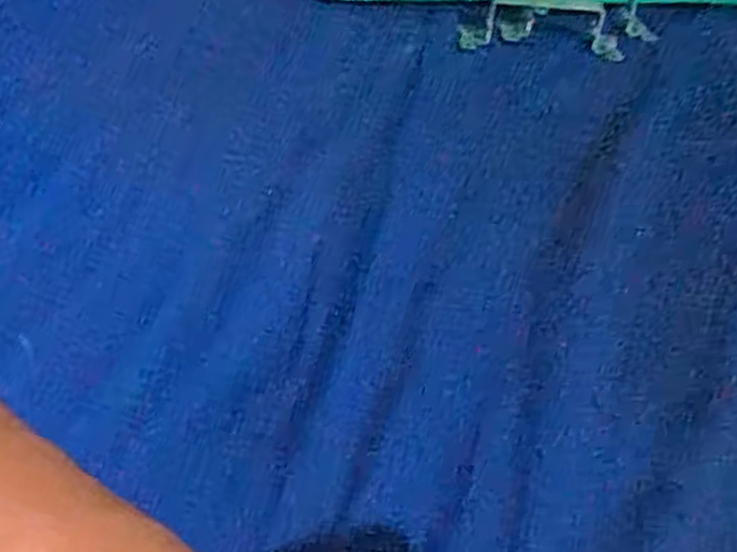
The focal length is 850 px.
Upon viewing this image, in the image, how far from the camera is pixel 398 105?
2.017ft

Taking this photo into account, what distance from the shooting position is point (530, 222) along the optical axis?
685 millimetres

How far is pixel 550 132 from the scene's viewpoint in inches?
24.75

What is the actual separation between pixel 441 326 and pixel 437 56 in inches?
9.90

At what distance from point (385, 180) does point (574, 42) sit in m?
0.184

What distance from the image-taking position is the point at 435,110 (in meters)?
0.619

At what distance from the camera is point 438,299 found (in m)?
0.727

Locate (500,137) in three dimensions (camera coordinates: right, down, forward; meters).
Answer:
(0.099, -0.104, 0.634)

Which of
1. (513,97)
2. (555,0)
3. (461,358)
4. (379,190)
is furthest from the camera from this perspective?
(461,358)

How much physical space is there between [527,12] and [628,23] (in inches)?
2.97

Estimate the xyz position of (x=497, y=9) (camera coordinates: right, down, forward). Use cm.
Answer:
(8.2, -17.1, 53.9)

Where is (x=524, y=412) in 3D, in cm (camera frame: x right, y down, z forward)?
(13.9, 12.1, 75.7)

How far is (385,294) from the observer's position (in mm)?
726

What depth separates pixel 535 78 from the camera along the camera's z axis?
589mm

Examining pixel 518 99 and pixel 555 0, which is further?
pixel 518 99

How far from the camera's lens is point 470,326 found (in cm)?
73.2

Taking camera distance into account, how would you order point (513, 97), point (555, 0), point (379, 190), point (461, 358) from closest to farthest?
1. point (555, 0)
2. point (513, 97)
3. point (379, 190)
4. point (461, 358)

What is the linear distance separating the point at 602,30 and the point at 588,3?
0.028 meters

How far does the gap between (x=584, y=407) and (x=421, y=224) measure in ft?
0.758

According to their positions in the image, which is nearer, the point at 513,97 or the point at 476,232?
the point at 513,97

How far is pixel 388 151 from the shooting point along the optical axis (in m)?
0.651

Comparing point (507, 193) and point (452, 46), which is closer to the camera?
point (452, 46)

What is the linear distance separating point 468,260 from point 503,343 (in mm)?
87
